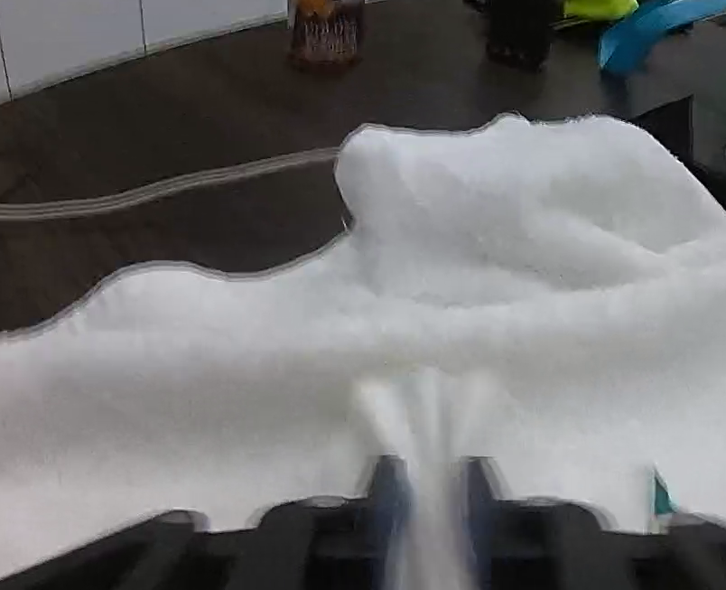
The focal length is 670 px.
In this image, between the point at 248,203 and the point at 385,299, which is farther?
the point at 248,203

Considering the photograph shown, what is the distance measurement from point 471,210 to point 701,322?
10.8 centimetres

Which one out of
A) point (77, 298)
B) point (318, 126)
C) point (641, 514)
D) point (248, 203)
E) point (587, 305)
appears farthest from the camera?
point (318, 126)

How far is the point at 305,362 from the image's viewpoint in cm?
23.7

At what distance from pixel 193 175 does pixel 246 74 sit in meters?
0.165

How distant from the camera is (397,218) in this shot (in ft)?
0.900

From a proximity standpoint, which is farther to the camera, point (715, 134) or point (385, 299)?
point (715, 134)

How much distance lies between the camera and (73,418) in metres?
0.227

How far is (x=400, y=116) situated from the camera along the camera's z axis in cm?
47.0

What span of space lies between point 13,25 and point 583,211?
5.437 ft

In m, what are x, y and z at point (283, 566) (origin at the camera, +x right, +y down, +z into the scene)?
(-0.011, 0.034, 0.080)

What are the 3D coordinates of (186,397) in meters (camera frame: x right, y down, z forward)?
(-0.063, 0.036, 0.233)

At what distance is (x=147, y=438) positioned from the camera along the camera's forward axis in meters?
0.230

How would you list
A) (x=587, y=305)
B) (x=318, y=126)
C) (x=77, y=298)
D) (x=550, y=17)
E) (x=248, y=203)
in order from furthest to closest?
1. (x=550, y=17)
2. (x=318, y=126)
3. (x=248, y=203)
4. (x=77, y=298)
5. (x=587, y=305)

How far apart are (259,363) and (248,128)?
260 millimetres

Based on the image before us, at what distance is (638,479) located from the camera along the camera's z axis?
0.741 ft

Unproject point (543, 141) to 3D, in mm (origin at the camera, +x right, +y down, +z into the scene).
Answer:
(83, -72, 300)

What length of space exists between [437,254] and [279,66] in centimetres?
33.8

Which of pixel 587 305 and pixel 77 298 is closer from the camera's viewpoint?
pixel 587 305

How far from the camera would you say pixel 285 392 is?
0.236 m

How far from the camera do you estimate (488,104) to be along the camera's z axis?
1.608 ft

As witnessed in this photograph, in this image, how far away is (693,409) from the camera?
247 mm

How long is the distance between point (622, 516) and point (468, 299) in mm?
103
